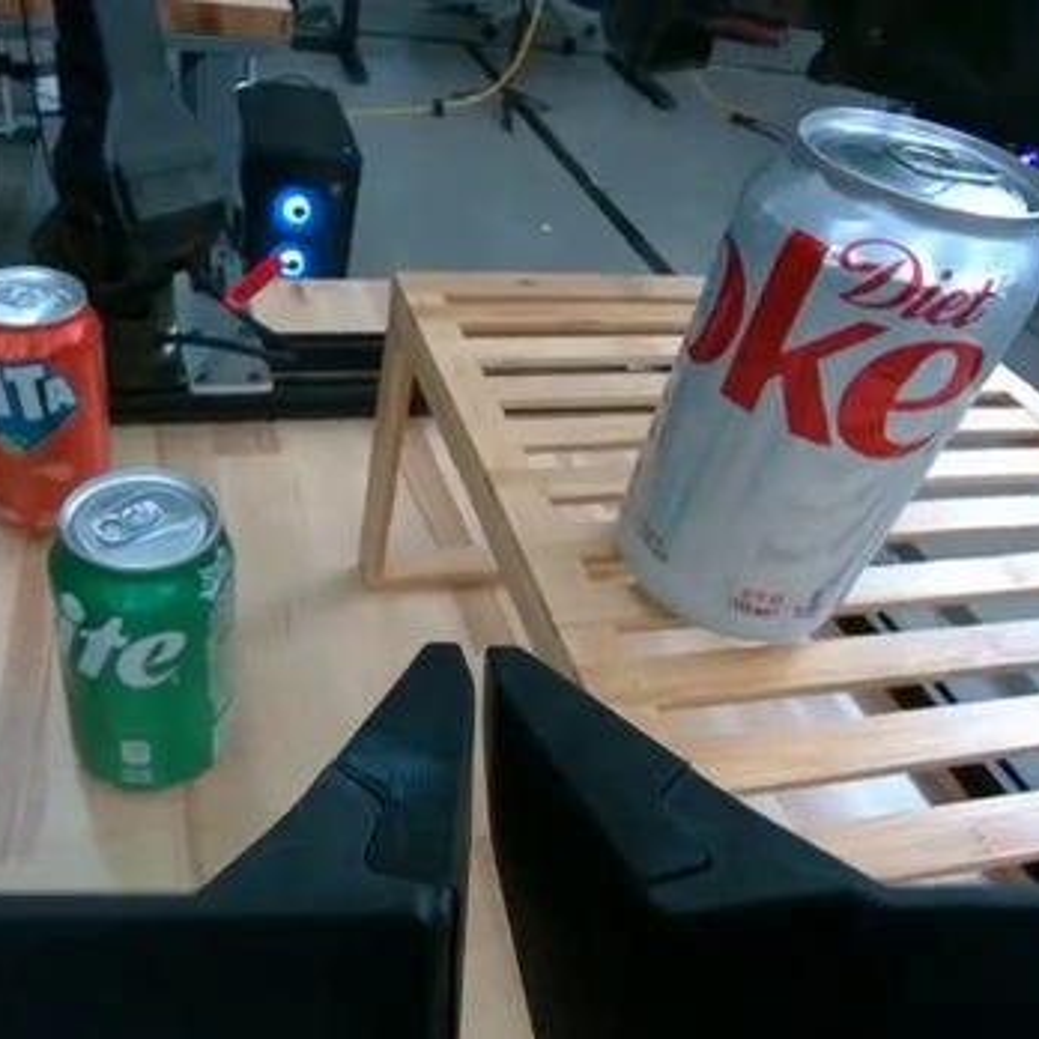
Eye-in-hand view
Side to side, the width of the silver Diet Coke can is about 60mm.
End to end, the silver Diet Coke can spans about 125mm.
